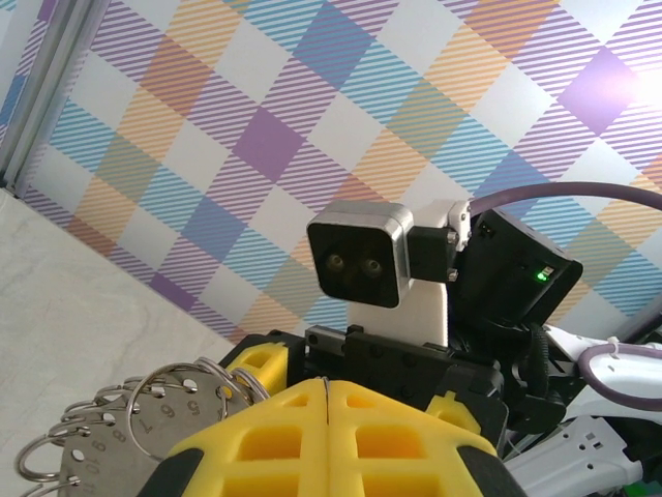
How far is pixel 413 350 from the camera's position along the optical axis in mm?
182

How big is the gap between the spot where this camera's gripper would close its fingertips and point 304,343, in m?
0.113

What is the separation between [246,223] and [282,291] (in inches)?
5.43

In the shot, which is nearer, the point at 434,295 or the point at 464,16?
the point at 434,295

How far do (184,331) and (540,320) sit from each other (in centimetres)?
53.4

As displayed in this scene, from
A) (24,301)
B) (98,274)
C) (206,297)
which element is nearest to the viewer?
(24,301)

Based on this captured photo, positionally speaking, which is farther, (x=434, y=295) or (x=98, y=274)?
(x=98, y=274)

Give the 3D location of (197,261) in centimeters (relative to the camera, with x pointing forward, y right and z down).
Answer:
(72.7, -22.9, 2.1)

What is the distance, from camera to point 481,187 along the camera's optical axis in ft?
2.101

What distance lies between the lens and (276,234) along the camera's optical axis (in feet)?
2.290

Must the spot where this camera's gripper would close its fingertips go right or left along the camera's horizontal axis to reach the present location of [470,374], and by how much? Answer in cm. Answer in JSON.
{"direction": "right", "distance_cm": 5.8}

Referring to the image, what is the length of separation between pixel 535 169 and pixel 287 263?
0.428m

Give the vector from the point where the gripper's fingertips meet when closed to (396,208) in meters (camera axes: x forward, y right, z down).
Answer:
(0.078, 0.029, -0.052)

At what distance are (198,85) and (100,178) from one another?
240mm

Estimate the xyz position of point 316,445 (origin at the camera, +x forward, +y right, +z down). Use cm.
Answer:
(6.4, -0.1, 3.1)

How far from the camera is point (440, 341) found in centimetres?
18.9

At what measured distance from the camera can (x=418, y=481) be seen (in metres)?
0.059

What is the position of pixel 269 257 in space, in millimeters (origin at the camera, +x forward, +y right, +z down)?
(713, -97, 13)

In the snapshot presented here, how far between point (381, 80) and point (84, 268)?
530 millimetres

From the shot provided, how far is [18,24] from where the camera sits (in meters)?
0.549

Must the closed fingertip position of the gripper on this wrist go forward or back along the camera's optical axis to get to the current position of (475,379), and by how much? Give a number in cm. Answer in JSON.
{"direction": "forward", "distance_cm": 6.6}

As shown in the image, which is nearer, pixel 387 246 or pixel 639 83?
pixel 387 246

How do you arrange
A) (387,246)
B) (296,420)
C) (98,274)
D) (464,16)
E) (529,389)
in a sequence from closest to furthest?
(296,420)
(387,246)
(529,389)
(464,16)
(98,274)

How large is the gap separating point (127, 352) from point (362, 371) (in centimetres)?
45.5

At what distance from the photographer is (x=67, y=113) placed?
66.4 centimetres

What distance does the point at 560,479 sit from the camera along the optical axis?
0.397 meters

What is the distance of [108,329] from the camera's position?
54.9 centimetres
